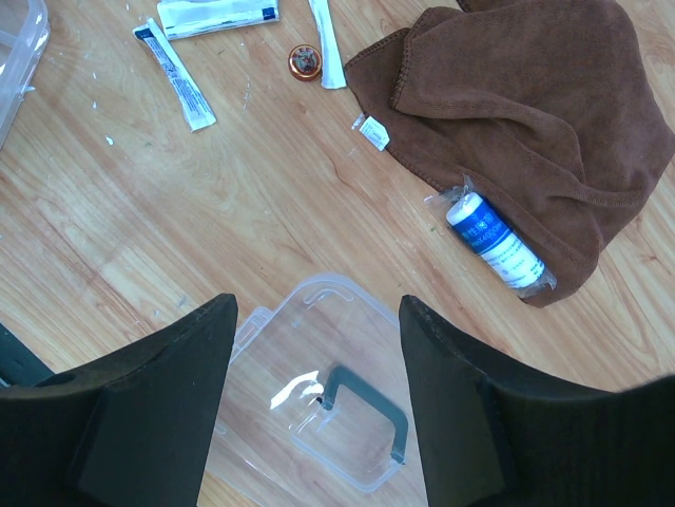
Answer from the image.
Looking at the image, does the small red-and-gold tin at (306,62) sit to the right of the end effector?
no

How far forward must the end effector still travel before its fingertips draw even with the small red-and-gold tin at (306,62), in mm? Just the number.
227

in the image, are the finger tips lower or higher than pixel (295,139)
lower

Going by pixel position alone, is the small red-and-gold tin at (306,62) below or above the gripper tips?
above

